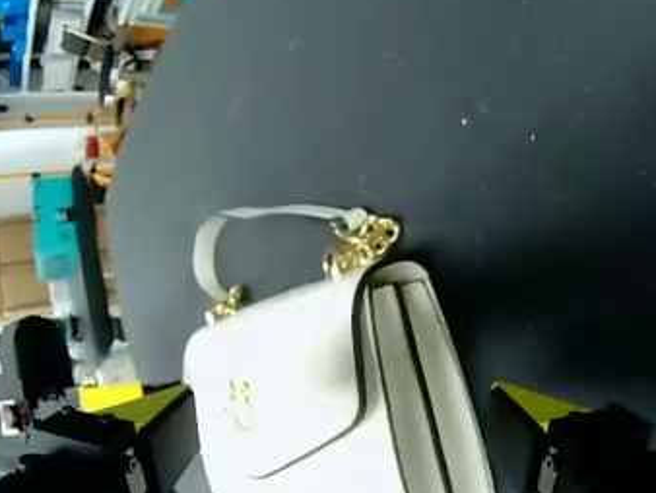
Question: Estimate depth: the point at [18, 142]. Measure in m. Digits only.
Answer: 2.609

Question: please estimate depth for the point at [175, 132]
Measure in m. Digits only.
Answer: 0.396

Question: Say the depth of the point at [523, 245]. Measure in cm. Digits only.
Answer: 14.1

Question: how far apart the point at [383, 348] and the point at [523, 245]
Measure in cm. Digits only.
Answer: 6.5

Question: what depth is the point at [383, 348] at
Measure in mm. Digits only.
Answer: 151

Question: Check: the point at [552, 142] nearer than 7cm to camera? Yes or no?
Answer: no

